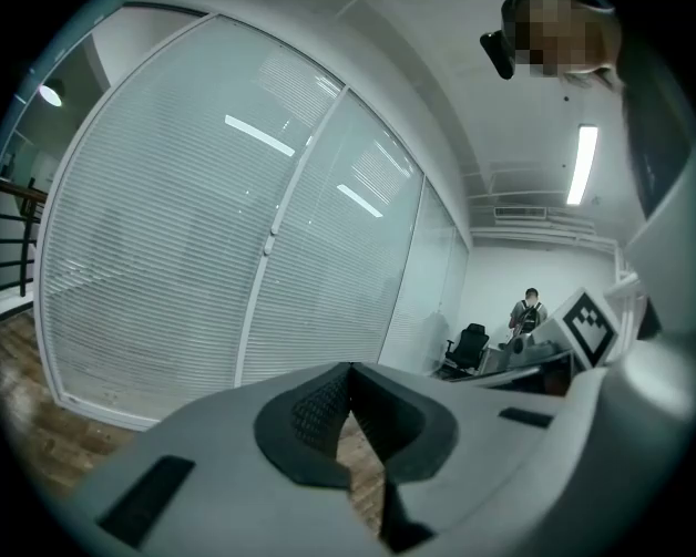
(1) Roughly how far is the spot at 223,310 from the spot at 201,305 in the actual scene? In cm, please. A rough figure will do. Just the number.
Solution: 10
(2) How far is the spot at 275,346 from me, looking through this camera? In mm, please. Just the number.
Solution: 817
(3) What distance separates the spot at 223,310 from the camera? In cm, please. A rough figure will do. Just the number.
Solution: 65
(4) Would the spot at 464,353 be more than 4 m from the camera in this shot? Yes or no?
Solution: no
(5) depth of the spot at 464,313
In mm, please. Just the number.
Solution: 2939
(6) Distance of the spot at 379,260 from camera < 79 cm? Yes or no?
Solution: no
